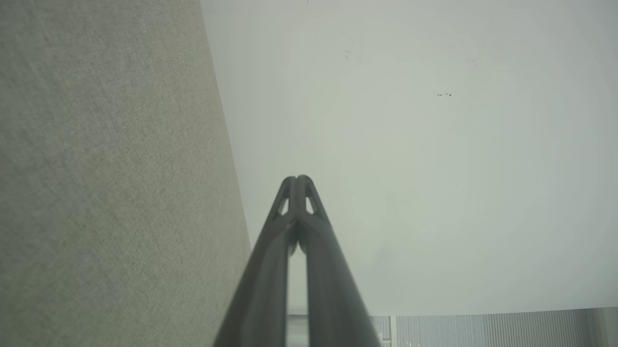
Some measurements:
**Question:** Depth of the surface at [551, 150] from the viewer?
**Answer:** 0.553 meters

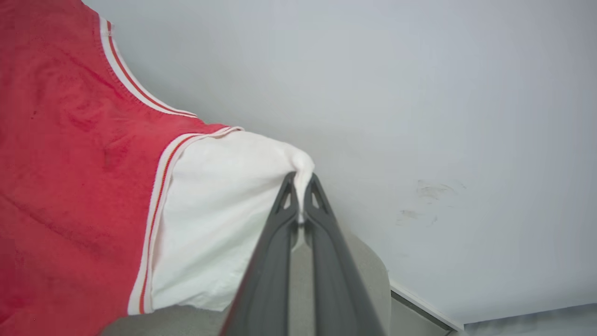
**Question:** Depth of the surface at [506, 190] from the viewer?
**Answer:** 0.476 meters

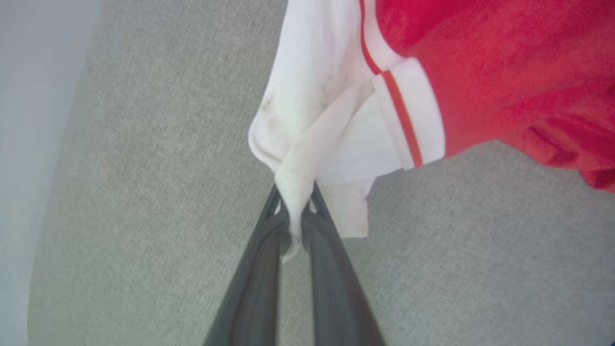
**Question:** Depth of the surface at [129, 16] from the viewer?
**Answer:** 0.193 meters

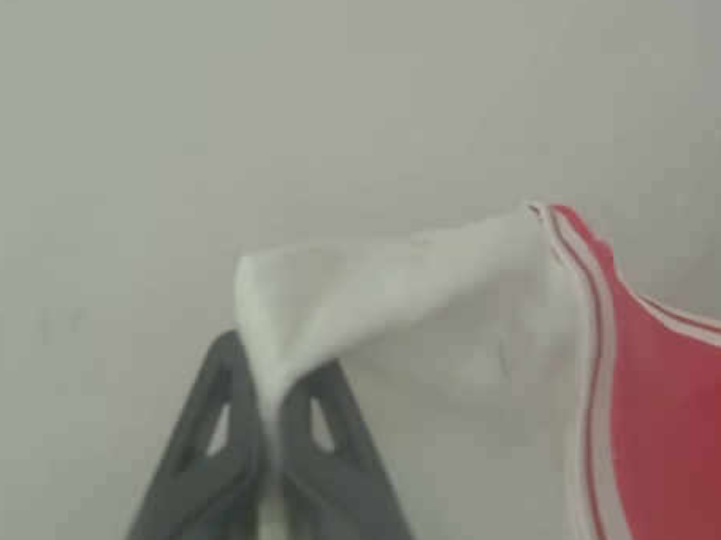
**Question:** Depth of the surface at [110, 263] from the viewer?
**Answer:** 0.316 meters

